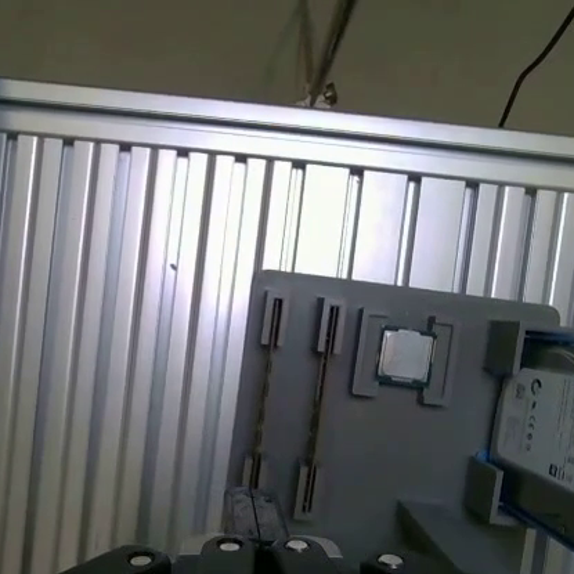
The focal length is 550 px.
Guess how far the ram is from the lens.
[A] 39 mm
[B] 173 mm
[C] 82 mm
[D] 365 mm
[D]
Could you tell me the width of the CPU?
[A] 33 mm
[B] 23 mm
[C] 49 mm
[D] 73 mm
[A]
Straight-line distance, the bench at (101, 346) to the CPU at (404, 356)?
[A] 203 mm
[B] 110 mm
[A]
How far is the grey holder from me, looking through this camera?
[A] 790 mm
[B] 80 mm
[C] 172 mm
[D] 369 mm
[D]
